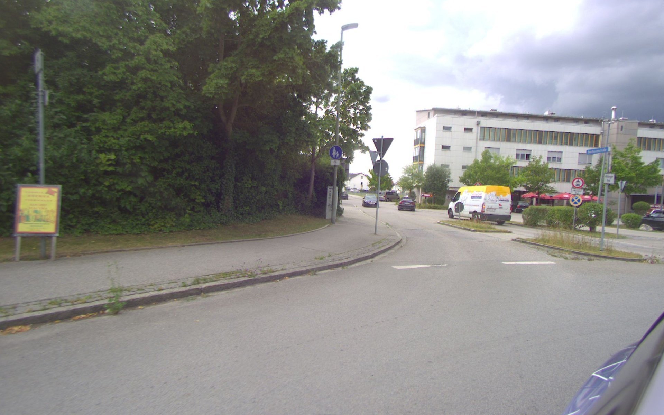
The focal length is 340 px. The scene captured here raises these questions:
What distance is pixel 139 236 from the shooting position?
8.06 m

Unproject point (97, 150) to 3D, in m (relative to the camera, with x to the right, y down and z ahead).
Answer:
(-5.41, -1.21, 8.06)

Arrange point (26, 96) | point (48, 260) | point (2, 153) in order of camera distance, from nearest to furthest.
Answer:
1. point (48, 260)
2. point (2, 153)
3. point (26, 96)

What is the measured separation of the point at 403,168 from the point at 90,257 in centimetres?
5119

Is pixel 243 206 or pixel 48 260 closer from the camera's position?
pixel 48 260

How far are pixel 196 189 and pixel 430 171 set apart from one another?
3816cm

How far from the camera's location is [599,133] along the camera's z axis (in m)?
55.5

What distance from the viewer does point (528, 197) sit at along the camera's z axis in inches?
1947

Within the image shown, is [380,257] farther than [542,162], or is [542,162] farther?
[542,162]

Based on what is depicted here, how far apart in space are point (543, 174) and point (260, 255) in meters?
48.9

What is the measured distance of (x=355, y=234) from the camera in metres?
11.3

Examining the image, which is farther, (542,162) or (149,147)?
(542,162)

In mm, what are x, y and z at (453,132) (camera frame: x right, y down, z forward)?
(19248, -10456, 52638)

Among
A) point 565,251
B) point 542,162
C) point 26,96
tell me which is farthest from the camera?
point 542,162

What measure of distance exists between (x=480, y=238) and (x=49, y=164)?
13.4m

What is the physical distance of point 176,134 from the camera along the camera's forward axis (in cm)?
898

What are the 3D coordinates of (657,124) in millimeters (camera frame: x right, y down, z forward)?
(54421, -12514, 56594)

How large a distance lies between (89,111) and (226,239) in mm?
4719

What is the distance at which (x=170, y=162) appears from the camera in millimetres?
9044

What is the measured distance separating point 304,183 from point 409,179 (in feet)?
130

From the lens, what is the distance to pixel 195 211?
1003cm

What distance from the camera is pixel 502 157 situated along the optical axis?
153 feet

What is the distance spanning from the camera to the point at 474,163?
5234 cm
